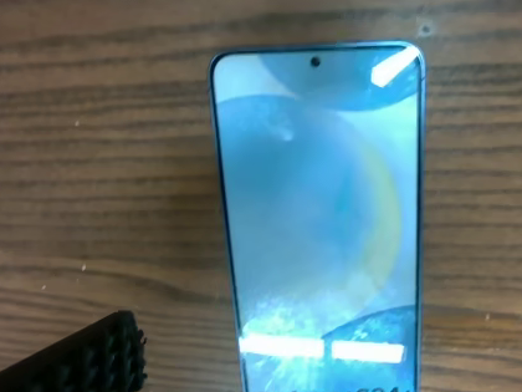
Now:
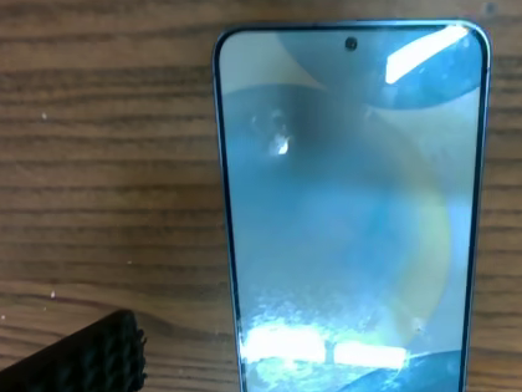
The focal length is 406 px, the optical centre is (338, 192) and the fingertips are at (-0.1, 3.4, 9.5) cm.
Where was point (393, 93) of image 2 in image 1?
[350, 99]
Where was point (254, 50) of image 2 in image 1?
[241, 68]
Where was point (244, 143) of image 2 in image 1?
[235, 145]
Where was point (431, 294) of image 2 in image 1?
[388, 260]
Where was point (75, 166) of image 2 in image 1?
[101, 162]
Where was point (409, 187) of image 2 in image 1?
[367, 175]
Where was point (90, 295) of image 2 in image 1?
[113, 268]
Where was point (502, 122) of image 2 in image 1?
[440, 120]
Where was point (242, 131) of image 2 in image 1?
[234, 134]
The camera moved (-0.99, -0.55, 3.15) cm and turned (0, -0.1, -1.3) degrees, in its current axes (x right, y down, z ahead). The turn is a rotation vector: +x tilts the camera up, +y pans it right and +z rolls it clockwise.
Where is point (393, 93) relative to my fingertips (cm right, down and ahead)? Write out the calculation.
Same point in image 1: (350, 99)
Lens distortion: small
Corrected for the turn = (350, 99) rotated by (0, 0.1, 1.3) degrees = (353, 99)
Disparity in x = 353 - 393 = -40 px
Pixels from centre = 353 - 338 = 15 px
Depth = (focal length * move right - pixels from centre * move ahead) / disparity = (406 * (-0.99) - 15 * 3.15) / (-40) = (-401.94 - 47.25) / (-40) = -449.19 / (-40) = 11.2 cm
Right of the camera = (x - centre x) * depth / focal length = (393 - 338) * 11.2 / 406 = 1.5 cm
Down from the camera = (y - centre y) * depth / focal length = (93 - 192) * 11.2 / 406 = -2.7 cm
From the fingertips = (right, down, depth) - fingertips = (1.5, -2.7, 11.2) - (-0.1, 3.4, 9.5) = (1.6, -6.1, 1.7) cm
Between the fingers? no
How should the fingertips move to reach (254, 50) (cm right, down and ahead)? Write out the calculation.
Same point in image 1: (241, 68)
Lens distortion: small
Corrected for the turn = (241, 68) rotated by (0, 0.1, 1.3) degrees = (245, 66)
Disparity in y = 66 - 50 = 16 px
Pixels from centre = 66 - 192 = -126 px
Depth = (focal length * move down - pixels from centre * move ahead) / disparity = (406 * (-0.55) - (-126) * 3.15) / 16 = (-223.3 - (-396.9)) / 16 = 173.6 / 16 = 10.8 cm
Right of the camera = (x - centre x) * depth / focal length = (254 - 338) * 10.8 / 406 = -2.2 cm
Down from the camera = (y - centre y) * depth / focal length = (50 - 192) * 10.8 / 406 = -3.8 cm
From the fingertips = (right, down, depth) - fingertips = (-2.2, -3.8, 10.8) - (-0.1, 3.4, 9.5) = (-2.1, -7.2, 1.3) cm
Between the fingers? no
